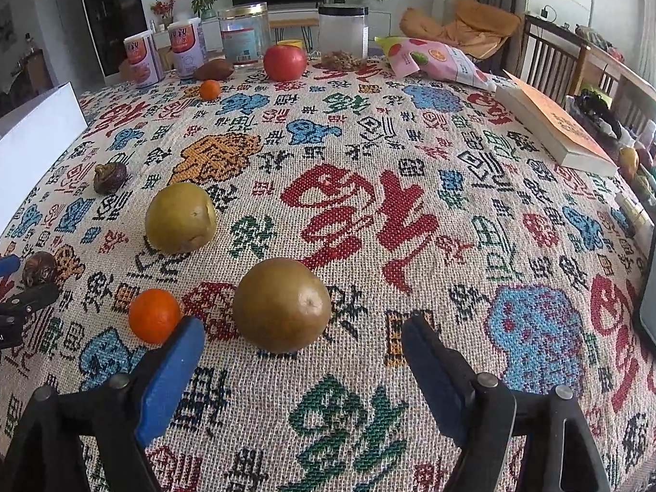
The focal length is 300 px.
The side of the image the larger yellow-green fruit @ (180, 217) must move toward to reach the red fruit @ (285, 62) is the right.
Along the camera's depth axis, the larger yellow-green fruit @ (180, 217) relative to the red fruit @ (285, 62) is closer.
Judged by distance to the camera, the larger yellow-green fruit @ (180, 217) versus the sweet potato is closer.
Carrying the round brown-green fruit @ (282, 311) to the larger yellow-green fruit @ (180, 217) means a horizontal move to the left in the frame.
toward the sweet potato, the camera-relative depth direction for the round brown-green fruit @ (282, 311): farther
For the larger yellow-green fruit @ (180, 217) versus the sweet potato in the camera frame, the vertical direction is down.
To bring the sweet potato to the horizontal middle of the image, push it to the right.
